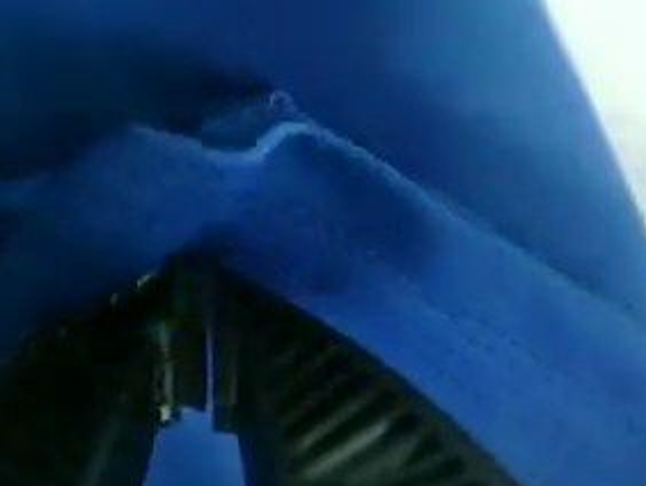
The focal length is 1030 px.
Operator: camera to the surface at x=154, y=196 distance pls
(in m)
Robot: 0.126
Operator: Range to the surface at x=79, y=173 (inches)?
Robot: 5.0
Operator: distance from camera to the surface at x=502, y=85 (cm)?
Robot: 13.8
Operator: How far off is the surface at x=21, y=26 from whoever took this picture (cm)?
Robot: 12.8
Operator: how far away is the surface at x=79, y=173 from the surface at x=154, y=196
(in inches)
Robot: 0.4
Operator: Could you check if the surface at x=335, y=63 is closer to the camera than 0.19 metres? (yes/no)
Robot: yes
